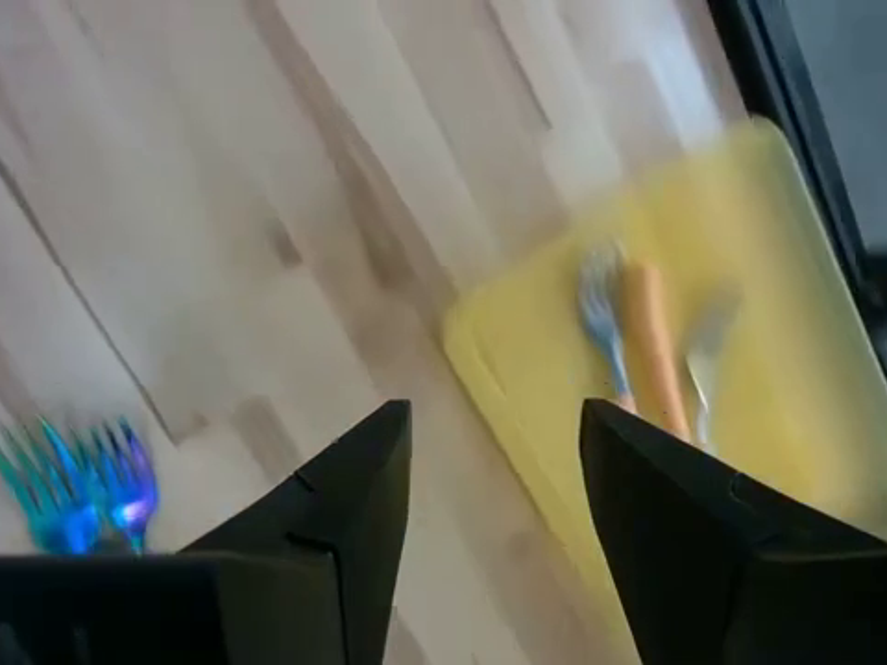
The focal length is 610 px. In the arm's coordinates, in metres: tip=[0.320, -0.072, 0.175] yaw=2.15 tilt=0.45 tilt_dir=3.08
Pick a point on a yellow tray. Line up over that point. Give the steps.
Yellow tray: pixel (734, 372)
Going straight down, the gripper lands at: (369, 366)
Error right in the picture ≈ 0.222 m
Error up in the picture ≈ -0.006 m
Picture right, in the arm's axes = (cos(yaw), sin(yaw)) = (cos(2.15), sin(2.15)) = (-0.547, 0.837)
Picture up, in the arm's axes = (-sin(yaw), cos(yaw)) = (-0.837, -0.547)
Move = error right × picture right + error up × picture up = 0.222 × (-0.547, 0.837) + (-0.006) × (-0.837, -0.547) = (-0.116, 0.189) m
Goal = tip + move = (0.320, -0.072) + (-0.116, 0.189) = (0.204, 0.117) m
Length of the move = √((-0.116)² + 0.189²) = 0.222 m
Already lined up (within 0.02 m)? 0.222 ≥ 0.02, so no
